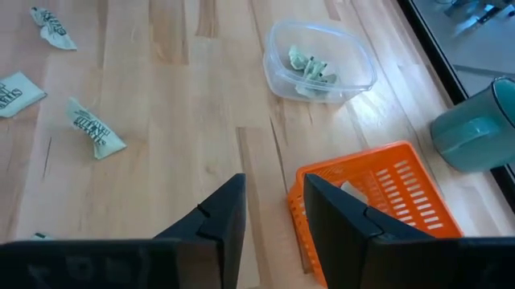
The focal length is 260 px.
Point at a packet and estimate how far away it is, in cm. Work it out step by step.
Position in the image: (108, 144)
Edge pixels: (68, 108), (112, 152)
Apparent size = √((112 − 68)² + (152 − 108)²) = 62 px
Physical size ≈ 5.1 cm
Distance from the camera = focal length × physical size ÷ apparent size = 260 × 5.1 ÷ 62 = 21.4 cm
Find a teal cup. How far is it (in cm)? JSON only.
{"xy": [472, 131], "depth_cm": 31.0}
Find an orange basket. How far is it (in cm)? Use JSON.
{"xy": [383, 171], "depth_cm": 30.4}
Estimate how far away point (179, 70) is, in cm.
29.3
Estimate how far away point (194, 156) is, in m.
0.26
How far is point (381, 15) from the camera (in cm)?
50.3
